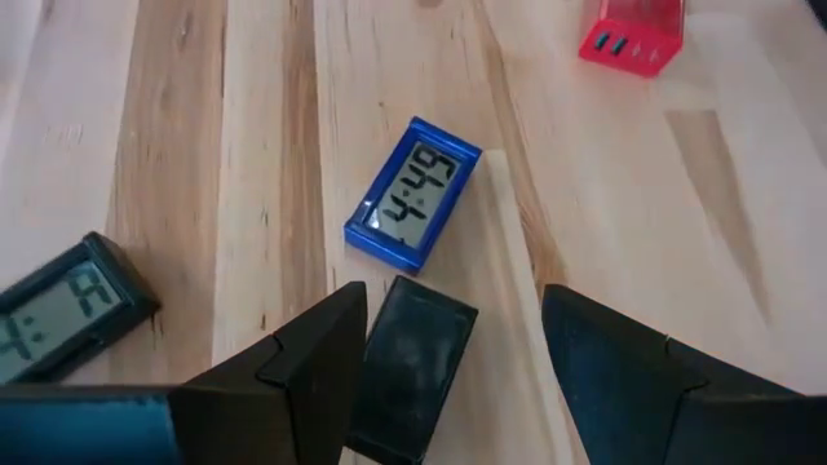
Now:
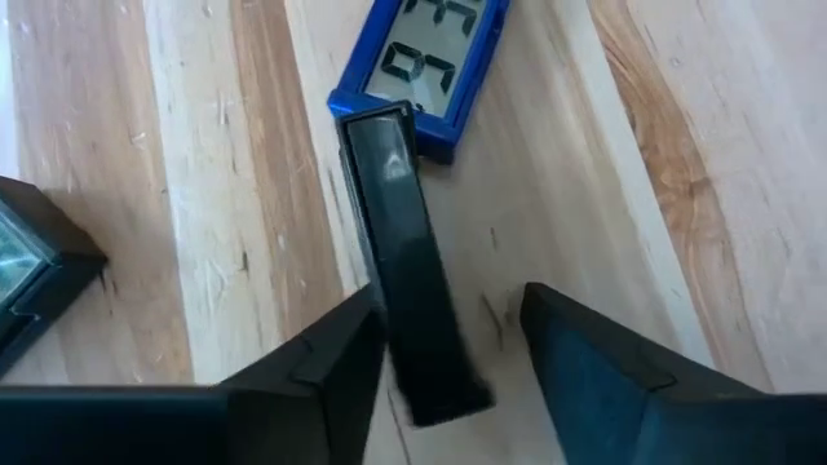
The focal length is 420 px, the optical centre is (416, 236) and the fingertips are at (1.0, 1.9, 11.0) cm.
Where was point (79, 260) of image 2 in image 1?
[146, 304]
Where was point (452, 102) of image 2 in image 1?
[423, 239]
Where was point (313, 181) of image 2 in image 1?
[321, 274]
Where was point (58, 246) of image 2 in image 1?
[137, 291]
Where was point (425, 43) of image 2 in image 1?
[410, 198]
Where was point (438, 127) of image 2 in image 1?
[411, 256]
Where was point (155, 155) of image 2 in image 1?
[211, 237]
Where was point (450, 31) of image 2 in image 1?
[427, 194]
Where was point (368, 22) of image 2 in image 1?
[377, 179]
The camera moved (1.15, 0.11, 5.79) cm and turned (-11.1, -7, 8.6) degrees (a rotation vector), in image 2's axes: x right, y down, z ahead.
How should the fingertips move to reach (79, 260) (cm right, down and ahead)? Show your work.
In image 1: (146, 304)
Lens distortion: small
With the camera's turn undone = (146, 304) rotated by (11.1, 7, -8.6) degrees = (224, 253)
Parallax in x = 224 - 79 = 145 px
Pixels from centre = 224 - 416 = -192 px
Depth = (focal length * move right - pixels from centre * move ahead) / parallax = (420 * 1.15 - (-192) * 5.79) / 145 = (483 - (-1111.68)) / 145 = 1594.68 / 145 = 11.0 cm
Right of the camera = (x - centre x) * depth / focal length = (79 - 416) * 11.0 / 420 = -8.8 cm
Down from the camera = (y - centre y) * depth / focal length = (260 - 236) * 11.0 / 420 = 0.6 cm
Offset = (right, down, depth) - fingertips = (-8.8, 0.6, 11.0) - (1.0, 1.9, 11.0) = (-9.8, -1.3, 0.0) cm
Between the fingers? no
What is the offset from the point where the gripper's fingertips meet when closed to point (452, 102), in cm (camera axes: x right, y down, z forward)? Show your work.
In image 1: (423, 239)
Lens distortion: small
With the camera's turn undone = (423, 239) rotated by (11.1, 7, -8.6) degrees = (469, 151)
Parallax in y = 151 - 102 = 49 px
Pixels from centre = 151 - 236 = -85 px
Depth = (focal length * move down - pixels from centre * move ahead) / parallax = (420 * 0.11 - (-85) * 5.79) / 49 = (46.2 - (-492.15)) / 49 = 538.35 / 49 = 11.0 cm
Right of the camera = (x - centre x) * depth / focal length = (452 - 416) * 11.0 / 420 = 0.9 cm
Down from the camera = (y - centre y) * depth / focal length = (102 - 236) * 11.0 / 420 = -3.5 cm
Offset = (right, down, depth) - fingertips = (0.9, -3.5, 11.0) - (1.0, 1.9, 11.0) = (-0.1, -5.4, 0.0) cm
Between the fingers? no
